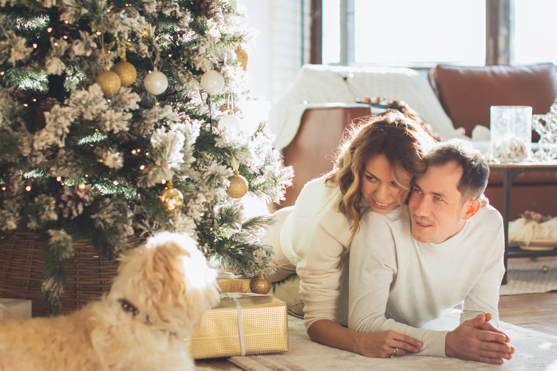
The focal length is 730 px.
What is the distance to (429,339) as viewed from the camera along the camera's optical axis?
2.00 metres

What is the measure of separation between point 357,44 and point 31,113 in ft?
15.0

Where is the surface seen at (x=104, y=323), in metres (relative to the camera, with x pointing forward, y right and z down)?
(1.59, -0.38, 0.30)

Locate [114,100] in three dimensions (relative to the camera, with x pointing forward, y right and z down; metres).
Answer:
(1.90, -0.42, -0.22)

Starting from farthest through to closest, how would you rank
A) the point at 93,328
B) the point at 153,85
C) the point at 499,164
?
the point at 499,164, the point at 153,85, the point at 93,328

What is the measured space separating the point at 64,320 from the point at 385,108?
2838 mm

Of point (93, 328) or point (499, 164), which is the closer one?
point (93, 328)

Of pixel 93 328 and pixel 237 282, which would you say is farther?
pixel 237 282

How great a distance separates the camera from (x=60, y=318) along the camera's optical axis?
1654mm

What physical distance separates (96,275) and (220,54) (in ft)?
2.31

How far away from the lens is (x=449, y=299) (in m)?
2.16

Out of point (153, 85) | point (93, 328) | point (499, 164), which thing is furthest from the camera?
point (499, 164)

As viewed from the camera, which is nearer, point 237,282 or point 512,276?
point 237,282

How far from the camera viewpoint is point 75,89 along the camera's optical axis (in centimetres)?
196

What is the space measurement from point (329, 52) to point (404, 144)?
4.28 m

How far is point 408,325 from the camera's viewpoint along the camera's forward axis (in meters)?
2.18

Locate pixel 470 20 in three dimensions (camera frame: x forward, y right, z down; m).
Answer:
(5.96, 1.57, -1.35)

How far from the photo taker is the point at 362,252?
206cm

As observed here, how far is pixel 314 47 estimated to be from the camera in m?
6.12

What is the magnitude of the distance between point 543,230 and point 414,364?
1797mm

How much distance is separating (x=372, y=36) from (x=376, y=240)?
4.36 meters

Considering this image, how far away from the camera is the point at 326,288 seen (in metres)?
2.17

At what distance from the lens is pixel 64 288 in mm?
1833
